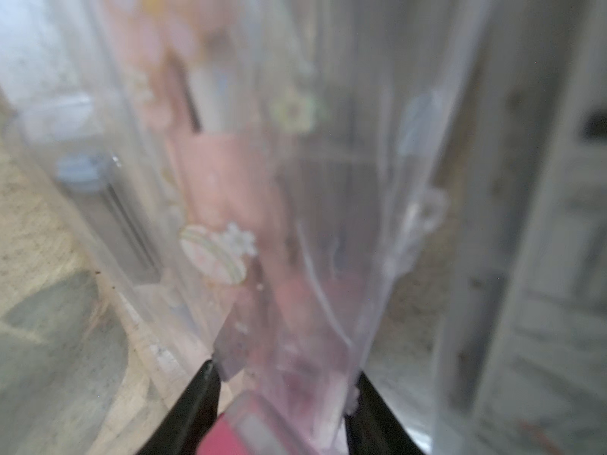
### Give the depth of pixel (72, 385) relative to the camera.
roughly 9.4 centimetres

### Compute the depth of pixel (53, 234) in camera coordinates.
roughly 7.7 centimetres

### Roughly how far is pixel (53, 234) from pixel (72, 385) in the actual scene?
roughly 5.9 centimetres

